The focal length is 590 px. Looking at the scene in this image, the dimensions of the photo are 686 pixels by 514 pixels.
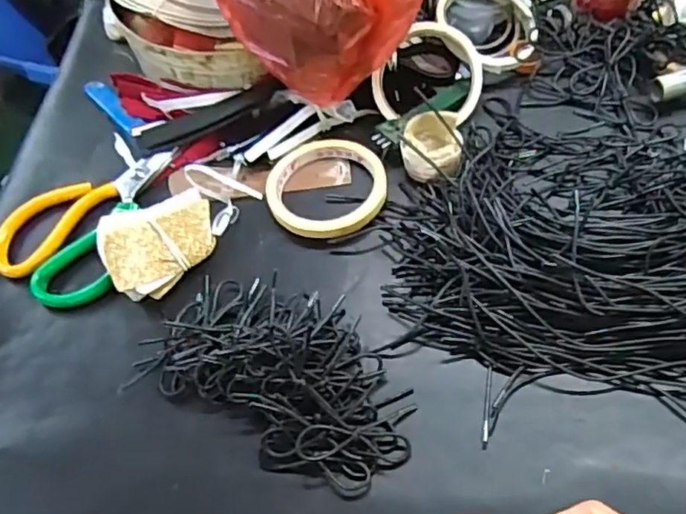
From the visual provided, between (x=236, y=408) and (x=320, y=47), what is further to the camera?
(x=320, y=47)

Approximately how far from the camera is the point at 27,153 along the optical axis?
0.57 m

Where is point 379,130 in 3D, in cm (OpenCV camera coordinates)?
(3.3, -10.1, 50.0)

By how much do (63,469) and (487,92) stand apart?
44.1cm

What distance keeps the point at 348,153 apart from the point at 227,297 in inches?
6.18

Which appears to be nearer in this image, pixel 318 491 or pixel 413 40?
pixel 318 491

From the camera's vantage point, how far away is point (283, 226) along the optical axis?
1.581ft

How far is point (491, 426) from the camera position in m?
0.37

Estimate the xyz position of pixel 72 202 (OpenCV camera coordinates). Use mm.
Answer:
(-206, -38, 516)

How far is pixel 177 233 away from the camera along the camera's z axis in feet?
1.57

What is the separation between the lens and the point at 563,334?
1.263ft

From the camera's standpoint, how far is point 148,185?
1.722 feet

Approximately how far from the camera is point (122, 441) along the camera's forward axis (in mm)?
416

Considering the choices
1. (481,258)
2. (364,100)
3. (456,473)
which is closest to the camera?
(456,473)

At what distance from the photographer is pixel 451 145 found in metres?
0.47

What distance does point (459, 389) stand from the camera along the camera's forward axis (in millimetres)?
395

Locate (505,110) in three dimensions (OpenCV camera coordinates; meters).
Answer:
(0.143, -0.126, 0.519)

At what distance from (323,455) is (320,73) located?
0.975 ft

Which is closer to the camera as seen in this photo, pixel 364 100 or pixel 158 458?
pixel 158 458

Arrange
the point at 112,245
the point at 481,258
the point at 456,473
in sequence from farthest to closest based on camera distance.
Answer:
1. the point at 112,245
2. the point at 481,258
3. the point at 456,473

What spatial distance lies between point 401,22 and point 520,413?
12.09 inches

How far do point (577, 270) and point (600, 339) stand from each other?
2.01 inches

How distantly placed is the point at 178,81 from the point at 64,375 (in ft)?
0.85
